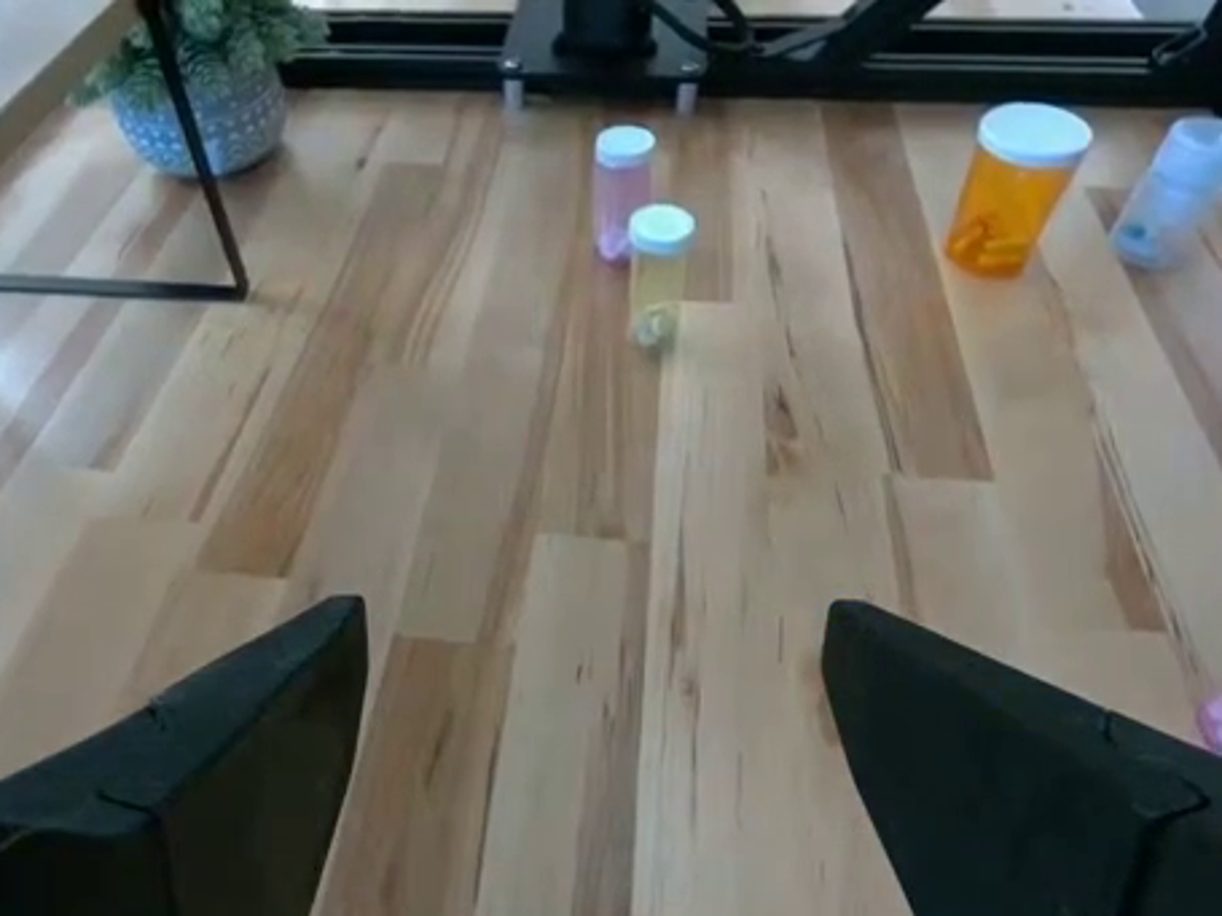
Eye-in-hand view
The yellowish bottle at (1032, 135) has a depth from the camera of 375mm.
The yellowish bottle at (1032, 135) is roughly 41mm across.
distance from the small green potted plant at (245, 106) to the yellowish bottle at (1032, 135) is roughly 386mm
